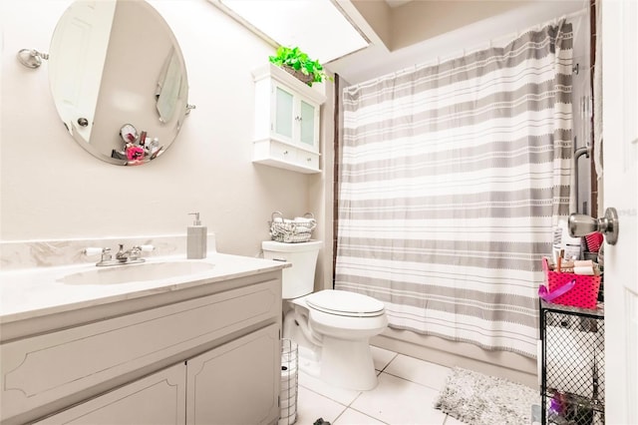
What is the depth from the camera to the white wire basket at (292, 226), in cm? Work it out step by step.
Opposite edges: (269, 225), (316, 227)
Real span across the view: about 30.6 cm
Apparent span = sqrt((316 - 269)^2 + (227 - 225)^2) = 47 px
Focal length: about 290 px
Distance from the camera = focal length * real span / apparent span = 290 * 30.6 / 47 = 188.8 cm
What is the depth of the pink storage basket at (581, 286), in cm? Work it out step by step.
Opposite edges: (543, 271), (599, 289)
Real span across the view: about 20.8 cm
Apparent span = sqrt((599 - 543)^2 + (289 - 271)^2) = 59 px
Distance from the camera = focal length * real span / apparent span = 290 * 20.8 / 59 = 102.2 cm
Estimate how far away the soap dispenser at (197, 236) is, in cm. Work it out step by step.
Opposite edges: (197, 212), (196, 259)
Real span across the view: about 22.1 cm
Apparent span = sqrt((197 - 196)^2 + (259 - 212)^2) = 47 px
Distance from the camera = focal length * real span / apparent span = 290 * 22.1 / 47 = 136.4 cm
